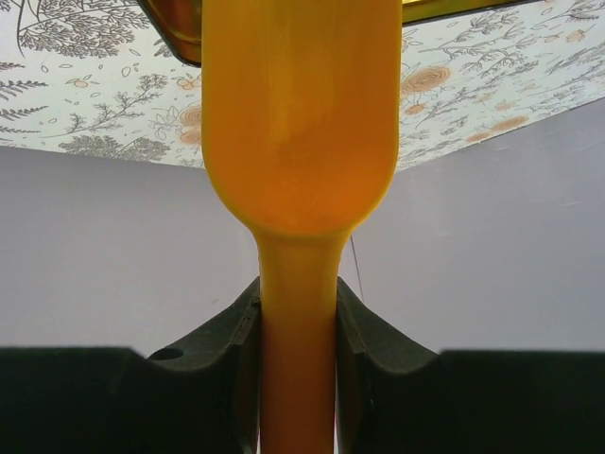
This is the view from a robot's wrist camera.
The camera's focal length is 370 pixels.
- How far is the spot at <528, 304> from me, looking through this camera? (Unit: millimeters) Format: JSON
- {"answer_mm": 501}
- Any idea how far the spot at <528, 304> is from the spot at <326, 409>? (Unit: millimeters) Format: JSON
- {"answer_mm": 500}
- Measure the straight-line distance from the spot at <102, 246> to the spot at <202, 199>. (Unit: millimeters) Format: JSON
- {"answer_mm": 134}
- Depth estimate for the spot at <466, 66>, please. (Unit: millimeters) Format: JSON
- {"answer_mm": 290}
